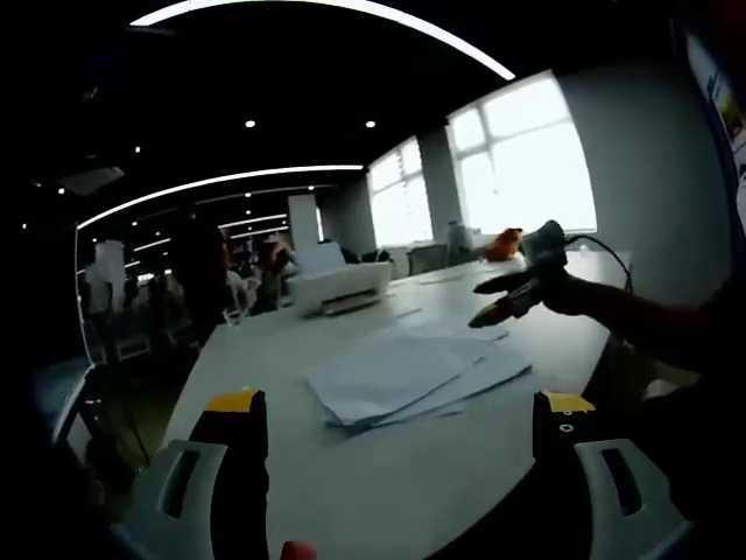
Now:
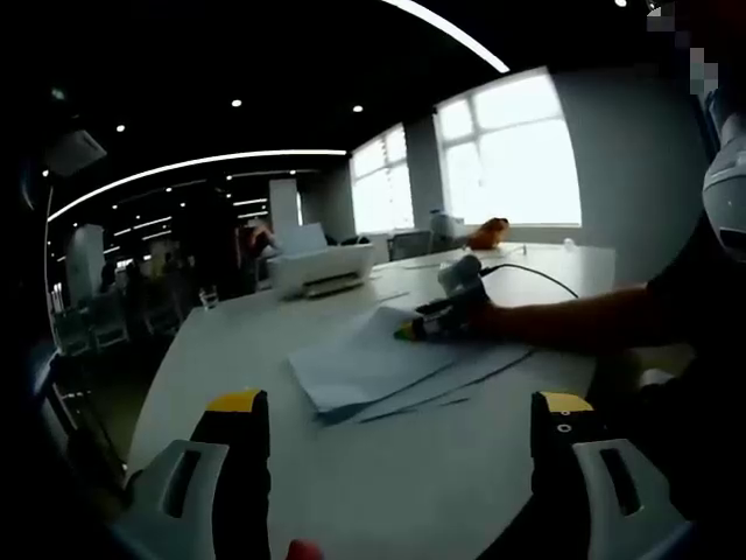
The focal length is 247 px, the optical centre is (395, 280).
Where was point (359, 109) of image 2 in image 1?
[372, 124]
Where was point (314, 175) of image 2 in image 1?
[332, 190]
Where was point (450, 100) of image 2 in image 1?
[461, 111]
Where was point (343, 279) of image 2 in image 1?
[360, 296]
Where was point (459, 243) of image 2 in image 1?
[476, 255]
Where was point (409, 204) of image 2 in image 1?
[427, 216]
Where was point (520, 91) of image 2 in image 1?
[529, 96]
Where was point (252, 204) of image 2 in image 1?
[272, 220]
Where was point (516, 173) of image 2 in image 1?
[530, 180]
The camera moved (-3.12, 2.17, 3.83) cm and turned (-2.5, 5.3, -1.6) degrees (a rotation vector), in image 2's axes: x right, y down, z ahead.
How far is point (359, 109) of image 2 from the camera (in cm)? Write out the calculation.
In image 1: (372, 124)
Lens distortion: too large to triangulate
Depth ≈ 253.1 cm
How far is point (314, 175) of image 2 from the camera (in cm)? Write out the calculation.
In image 1: (332, 190)
Lens distortion: too large to triangulate
Depth ≈ 574.6 cm
